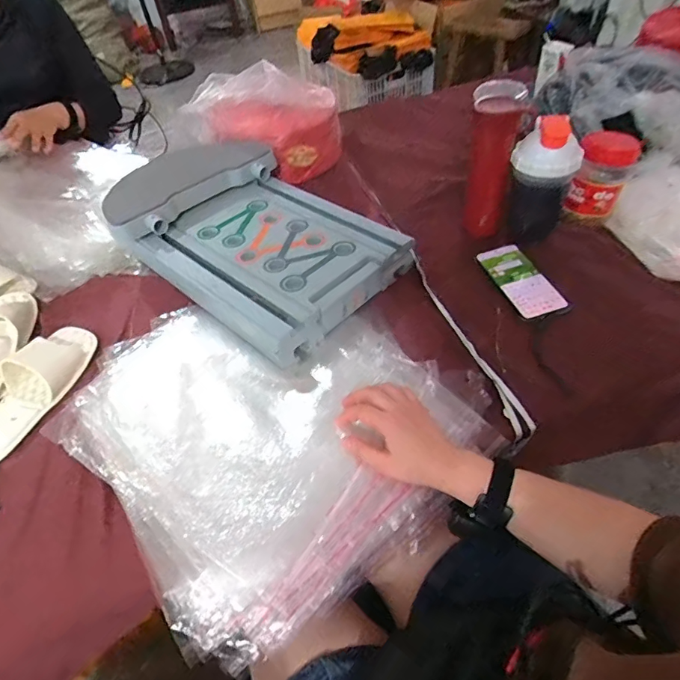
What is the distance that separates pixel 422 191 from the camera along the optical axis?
0.99 metres

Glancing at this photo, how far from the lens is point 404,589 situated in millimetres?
578

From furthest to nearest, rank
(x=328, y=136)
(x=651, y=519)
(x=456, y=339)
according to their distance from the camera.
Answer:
(x=328, y=136) > (x=456, y=339) > (x=651, y=519)

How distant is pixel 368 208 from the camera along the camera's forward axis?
959 mm

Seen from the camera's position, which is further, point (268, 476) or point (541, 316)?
point (541, 316)

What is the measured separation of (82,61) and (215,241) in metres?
0.86

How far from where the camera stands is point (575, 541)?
447mm

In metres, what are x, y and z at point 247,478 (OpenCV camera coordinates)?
(-0.105, 0.157, 0.516)

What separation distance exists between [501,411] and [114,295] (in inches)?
26.93

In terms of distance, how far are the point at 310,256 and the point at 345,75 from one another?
2.27 meters

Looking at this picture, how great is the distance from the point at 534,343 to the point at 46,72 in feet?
4.45

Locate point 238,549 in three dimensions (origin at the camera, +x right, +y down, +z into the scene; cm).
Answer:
(-10.5, 21.6, 46.9)

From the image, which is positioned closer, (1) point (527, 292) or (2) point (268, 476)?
(2) point (268, 476)

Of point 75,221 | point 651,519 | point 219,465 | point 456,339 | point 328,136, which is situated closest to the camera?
point 651,519

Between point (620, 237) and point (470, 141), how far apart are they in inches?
12.75

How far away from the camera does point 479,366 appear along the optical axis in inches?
24.26

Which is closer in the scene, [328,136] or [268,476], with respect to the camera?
[268,476]

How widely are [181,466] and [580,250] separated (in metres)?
0.71

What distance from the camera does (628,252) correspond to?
2.553 ft

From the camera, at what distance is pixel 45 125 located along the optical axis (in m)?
1.07

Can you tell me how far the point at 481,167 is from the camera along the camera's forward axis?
79.6cm

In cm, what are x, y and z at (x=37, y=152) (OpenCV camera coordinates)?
(-67.3, -41.6, 100.8)

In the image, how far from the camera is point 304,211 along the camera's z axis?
0.83m
